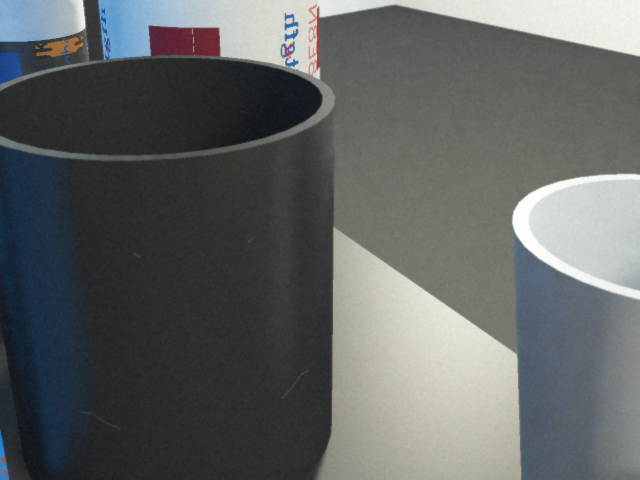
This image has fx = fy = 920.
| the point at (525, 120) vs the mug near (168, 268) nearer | the mug near (168, 268) |
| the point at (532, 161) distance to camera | 222.8 cm |
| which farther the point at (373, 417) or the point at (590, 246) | the point at (373, 417) |
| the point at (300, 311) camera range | 22.1 cm |
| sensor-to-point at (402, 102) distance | 267.3 cm |
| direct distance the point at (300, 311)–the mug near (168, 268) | 3.8 cm |
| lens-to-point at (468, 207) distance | 197.0 cm |
